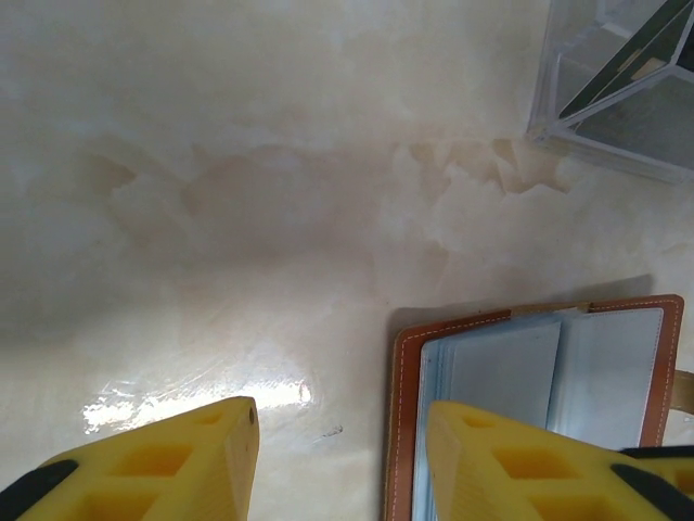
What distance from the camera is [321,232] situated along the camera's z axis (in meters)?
0.137

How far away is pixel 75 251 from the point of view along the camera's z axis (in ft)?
0.360

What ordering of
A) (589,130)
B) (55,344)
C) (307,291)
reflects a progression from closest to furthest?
(55,344), (307,291), (589,130)

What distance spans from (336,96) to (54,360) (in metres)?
0.109

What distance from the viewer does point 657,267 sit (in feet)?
0.702

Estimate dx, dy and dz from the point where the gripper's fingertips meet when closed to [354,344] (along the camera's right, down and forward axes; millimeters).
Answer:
(4, -6, 55)

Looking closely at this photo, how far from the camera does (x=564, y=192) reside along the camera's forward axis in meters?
0.177

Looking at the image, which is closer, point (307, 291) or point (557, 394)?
point (307, 291)

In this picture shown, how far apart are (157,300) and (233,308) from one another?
2.2 cm

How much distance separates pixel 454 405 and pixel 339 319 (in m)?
0.064

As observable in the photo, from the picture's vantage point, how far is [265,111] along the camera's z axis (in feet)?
0.403

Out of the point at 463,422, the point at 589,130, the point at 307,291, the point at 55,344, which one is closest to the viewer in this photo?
the point at 463,422

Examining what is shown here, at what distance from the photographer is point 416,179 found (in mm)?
147

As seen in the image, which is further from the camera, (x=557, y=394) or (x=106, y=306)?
(x=557, y=394)

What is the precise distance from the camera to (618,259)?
200 millimetres

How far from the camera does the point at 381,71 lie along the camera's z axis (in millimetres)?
135

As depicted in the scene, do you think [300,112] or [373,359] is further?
[373,359]

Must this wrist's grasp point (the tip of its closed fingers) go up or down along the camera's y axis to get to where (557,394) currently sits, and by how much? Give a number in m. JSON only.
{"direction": "down", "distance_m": 0.021}

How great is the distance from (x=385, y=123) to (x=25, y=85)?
9.7 centimetres

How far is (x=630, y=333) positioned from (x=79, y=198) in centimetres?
22.2

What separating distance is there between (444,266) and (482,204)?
0.091ft

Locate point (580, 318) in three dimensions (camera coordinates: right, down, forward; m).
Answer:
(0.102, 0.023, 0.180)

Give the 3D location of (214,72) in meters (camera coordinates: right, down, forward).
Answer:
(-0.034, -0.052, 0.115)

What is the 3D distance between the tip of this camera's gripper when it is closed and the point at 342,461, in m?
0.073

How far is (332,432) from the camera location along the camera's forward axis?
0.499 feet

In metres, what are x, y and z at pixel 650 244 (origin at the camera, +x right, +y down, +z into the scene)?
(0.153, -0.010, 0.208)

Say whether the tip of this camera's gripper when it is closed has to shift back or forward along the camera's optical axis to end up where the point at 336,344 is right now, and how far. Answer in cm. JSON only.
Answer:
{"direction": "forward", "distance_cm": 5.2}
